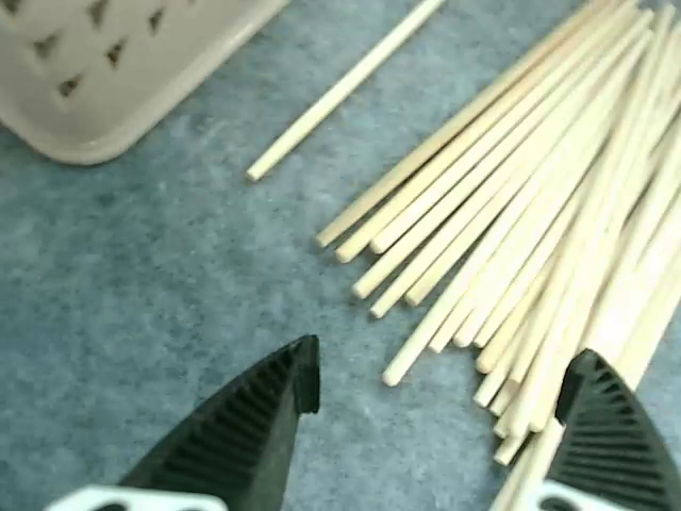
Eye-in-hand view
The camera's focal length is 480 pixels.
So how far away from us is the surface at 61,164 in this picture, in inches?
5.9 inches
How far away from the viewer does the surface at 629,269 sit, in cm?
18.5 centimeters
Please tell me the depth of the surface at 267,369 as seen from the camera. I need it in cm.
10.9 centimeters
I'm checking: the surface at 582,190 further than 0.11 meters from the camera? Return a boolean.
True
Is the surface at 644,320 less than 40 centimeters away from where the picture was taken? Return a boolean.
True
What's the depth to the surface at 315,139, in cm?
17.4 centimeters
